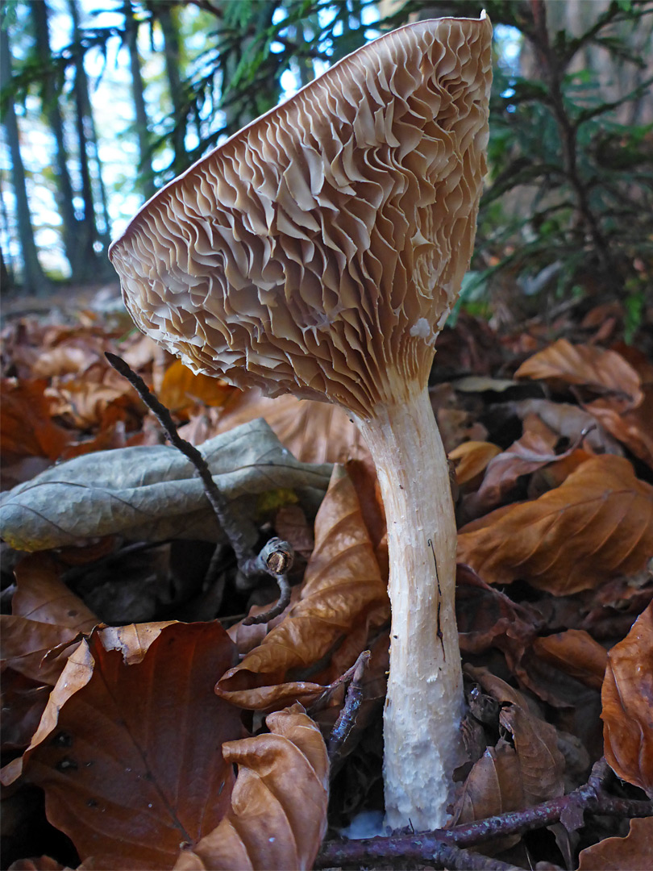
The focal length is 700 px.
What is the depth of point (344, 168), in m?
0.089
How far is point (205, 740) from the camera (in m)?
0.111
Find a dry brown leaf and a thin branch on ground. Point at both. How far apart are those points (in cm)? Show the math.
Dry brown leaf: pixel (318, 610), depth ≈ 12.4 cm
Thin branch on ground: pixel (189, 456), depth ≈ 12.6 cm
Difference across the image ≈ 3.6 cm
Depth difference = 12.6 - 12.4 = 0.2 cm
Distance = √(difference across the image² + depth difference²) = √(3.6² + 0.2²) = 3.6 cm
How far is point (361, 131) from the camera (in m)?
0.087
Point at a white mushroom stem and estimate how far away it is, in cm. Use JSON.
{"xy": [420, 615], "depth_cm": 11.4}
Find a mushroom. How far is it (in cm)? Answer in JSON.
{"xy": [347, 318], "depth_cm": 10.2}
